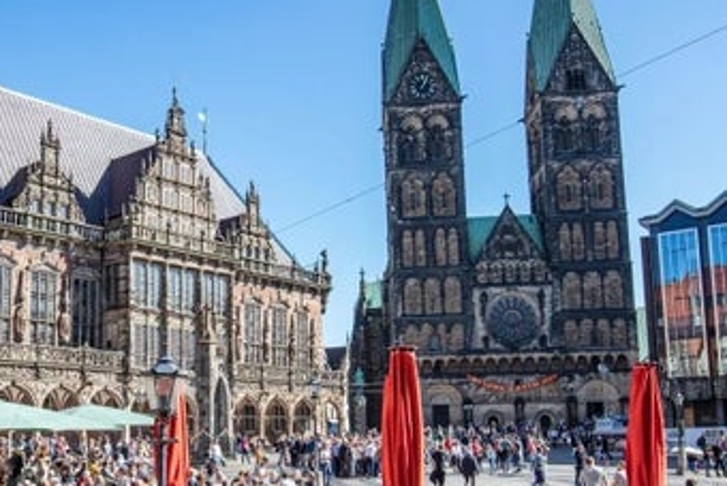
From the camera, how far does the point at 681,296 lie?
6953 centimetres

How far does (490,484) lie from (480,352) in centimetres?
3980

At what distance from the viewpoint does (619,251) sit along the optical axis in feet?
242

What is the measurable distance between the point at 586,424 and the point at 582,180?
68.9 ft

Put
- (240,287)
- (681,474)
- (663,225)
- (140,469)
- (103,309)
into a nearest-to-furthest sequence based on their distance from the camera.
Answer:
(140,469)
(681,474)
(103,309)
(240,287)
(663,225)

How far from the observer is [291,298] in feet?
175

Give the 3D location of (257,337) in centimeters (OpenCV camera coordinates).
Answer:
(-639, 564, 5007)

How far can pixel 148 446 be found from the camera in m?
34.9

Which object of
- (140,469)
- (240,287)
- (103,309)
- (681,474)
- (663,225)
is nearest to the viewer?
(140,469)

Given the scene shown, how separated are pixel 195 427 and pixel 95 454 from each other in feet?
44.5

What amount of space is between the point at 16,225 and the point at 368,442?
62.3 ft

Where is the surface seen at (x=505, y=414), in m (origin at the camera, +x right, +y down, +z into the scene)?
(10.92, 13.73, 69.28)

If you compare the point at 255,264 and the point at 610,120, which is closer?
the point at 255,264

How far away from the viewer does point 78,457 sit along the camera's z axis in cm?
2926

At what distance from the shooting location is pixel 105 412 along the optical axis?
69.7ft

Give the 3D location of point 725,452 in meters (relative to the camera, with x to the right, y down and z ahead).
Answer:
(12.91, 7.81, 33.37)

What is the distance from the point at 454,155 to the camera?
74310mm

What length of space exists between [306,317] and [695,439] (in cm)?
2237

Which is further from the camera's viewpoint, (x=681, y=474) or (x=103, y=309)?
(x=103, y=309)

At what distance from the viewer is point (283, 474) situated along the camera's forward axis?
84.9 ft

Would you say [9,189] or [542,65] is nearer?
[9,189]

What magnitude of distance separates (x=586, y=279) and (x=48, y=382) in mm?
48861

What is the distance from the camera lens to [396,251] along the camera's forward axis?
240ft
